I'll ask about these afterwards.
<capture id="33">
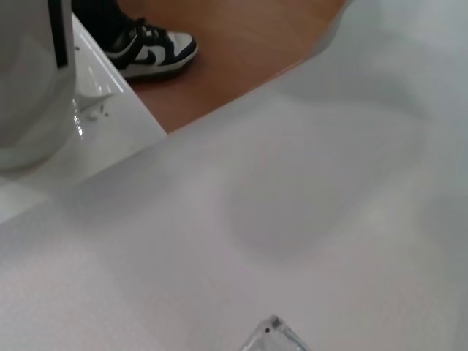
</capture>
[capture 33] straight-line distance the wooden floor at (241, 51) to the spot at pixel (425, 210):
1.008 meters
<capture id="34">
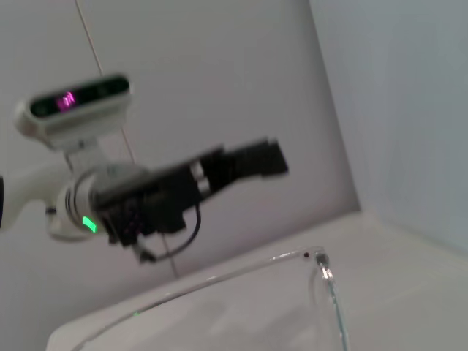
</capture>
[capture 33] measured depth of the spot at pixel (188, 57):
1.146 meters
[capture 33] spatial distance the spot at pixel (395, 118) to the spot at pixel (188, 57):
0.856 meters
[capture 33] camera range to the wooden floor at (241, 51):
1.264 meters
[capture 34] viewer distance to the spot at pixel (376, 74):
0.637 meters
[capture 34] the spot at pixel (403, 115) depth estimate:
0.617 meters
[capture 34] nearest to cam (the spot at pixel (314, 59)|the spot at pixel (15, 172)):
the spot at pixel (15, 172)
